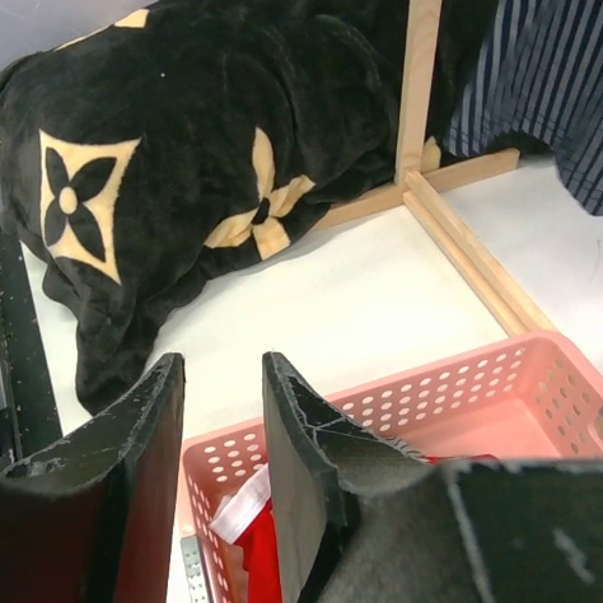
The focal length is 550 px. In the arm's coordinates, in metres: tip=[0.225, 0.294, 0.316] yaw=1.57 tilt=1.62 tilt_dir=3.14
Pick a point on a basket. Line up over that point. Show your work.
Basket: pixel (508, 400)
Spot straight below the gripper: below the picture
Offset right in the picture ≈ 0.190 m
Offset up in the picture ≈ 0.147 m
Picture right, in the arm's axes = (cos(yaw), sin(yaw)) = (cos(1.57), sin(1.57)) = (0.001, 1.000)
Picture up, in the arm's axes = (-sin(yaw), cos(yaw)) = (-1.000, 0.001)
Move = offset right * picture right + offset up * picture up = 0.190 * (0.001, 1.000) + 0.147 * (-1.000, 0.001) = (-0.147, 0.190) m
New position = tip + move = (0.225, 0.294) + (-0.147, 0.190) = (0.078, 0.484) m
Length of the move = sqrt((-0.147)^2 + 0.190^2) = 0.240 m
Already lined up (within 0.02 m)? 0.240 >= 0.02, so no
